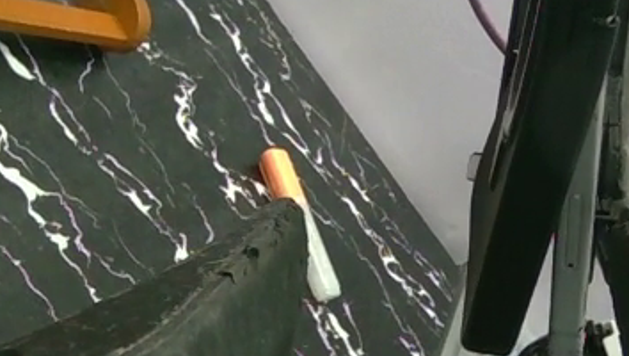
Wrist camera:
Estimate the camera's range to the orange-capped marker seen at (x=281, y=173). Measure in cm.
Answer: 58.0 cm
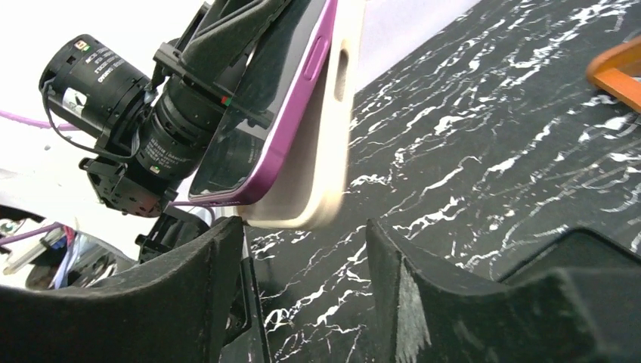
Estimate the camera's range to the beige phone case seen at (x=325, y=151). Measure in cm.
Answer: 10.6 cm
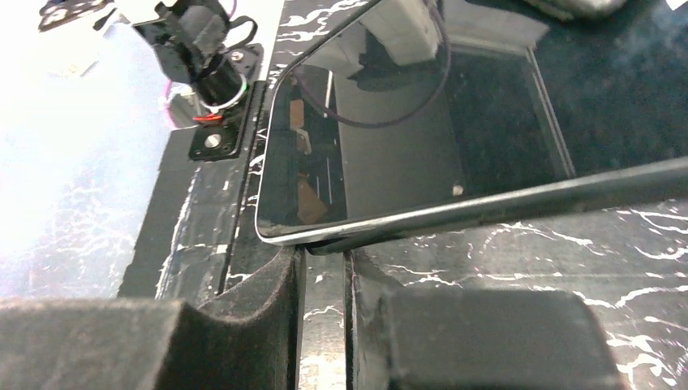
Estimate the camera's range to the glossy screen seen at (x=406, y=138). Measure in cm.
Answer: 7.6 cm
